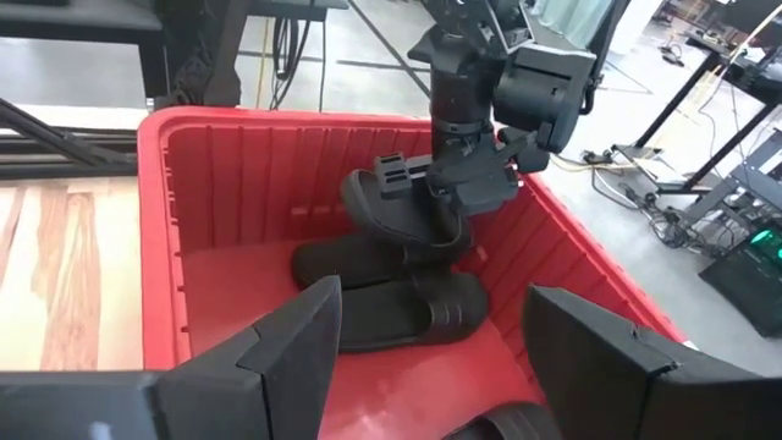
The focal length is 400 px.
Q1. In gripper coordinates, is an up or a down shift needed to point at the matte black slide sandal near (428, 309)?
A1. The gripper should go down.

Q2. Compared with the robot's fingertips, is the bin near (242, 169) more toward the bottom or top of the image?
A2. The bin near (242, 169) is closer to the top edge than the robot's fingertips.

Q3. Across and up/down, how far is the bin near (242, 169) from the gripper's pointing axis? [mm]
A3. Move the gripper 181 mm to the left and 47 mm down.

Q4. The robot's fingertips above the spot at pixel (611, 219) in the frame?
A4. No.

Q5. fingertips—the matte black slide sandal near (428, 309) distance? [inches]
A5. Around 15.7 in, I'd say.

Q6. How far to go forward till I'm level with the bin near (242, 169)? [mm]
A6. 348 mm forward.

